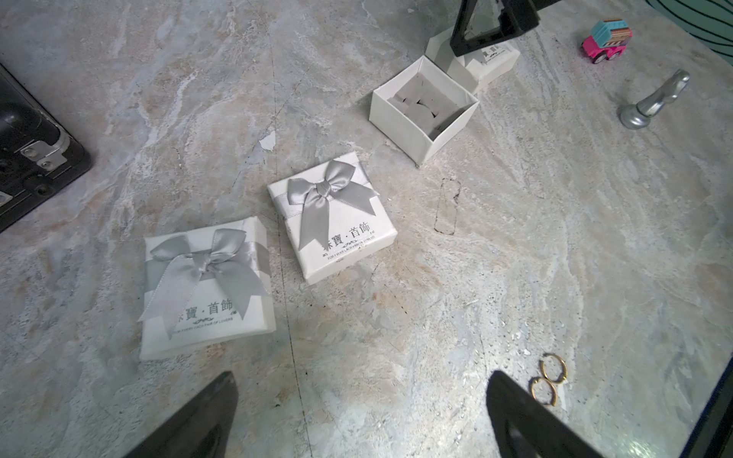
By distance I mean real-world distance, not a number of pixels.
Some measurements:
> Can you estimate how far pixel 138,145 is from pixel 119,368?
17.7 cm
> distance from pixel 333,138 to pixel 329,135?
0.5 cm
> Tell me which of pixel 329,135 and pixel 405,342 is more distant from the lens.
pixel 329,135
> is pixel 138,145 nearer to camera compared to pixel 119,368
Write 1 for yes and 0 for no.
0
> How far back from the lens is pixel 181,170?
23.1 cm
> Could you estimate how far pixel 333,138 is from the camera?
25.6 cm
> Find the distance between pixel 163,123 and the camera.
24.5 cm
